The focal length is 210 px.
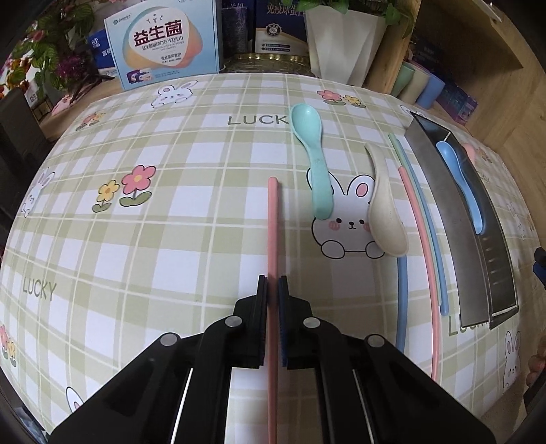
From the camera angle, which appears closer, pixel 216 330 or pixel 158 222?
pixel 216 330

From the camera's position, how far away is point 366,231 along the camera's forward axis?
166mm

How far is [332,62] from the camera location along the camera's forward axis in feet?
1.008

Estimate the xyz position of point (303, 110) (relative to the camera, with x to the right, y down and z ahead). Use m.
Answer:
(0.038, -0.136, 0.217)

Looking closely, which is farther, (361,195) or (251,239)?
(361,195)

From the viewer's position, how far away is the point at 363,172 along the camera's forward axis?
200mm

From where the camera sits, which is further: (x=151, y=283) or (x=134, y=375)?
(x=151, y=283)

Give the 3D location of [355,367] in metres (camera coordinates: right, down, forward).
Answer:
(0.033, 0.055, 0.064)

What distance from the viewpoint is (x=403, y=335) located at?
124mm

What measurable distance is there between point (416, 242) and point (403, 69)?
1.285 feet

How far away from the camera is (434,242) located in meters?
0.162

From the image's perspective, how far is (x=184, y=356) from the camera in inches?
2.54

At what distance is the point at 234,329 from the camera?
0.074 metres

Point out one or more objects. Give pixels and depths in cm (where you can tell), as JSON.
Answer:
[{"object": "pink chopstick", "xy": [273, 222], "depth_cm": 15.6}, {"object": "beige spoon", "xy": [386, 208], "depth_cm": 16.6}, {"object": "white vase", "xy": [345, 38]}, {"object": "blue spoon", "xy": [459, 181]}, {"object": "teal spoon", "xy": [312, 154], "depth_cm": 18.1}, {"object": "steel tray", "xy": [458, 227]}]

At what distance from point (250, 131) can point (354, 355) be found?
0.226 meters

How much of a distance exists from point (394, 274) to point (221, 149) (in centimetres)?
20.1

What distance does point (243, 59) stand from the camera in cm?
42.2

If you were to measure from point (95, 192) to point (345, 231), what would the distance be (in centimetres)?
26.1
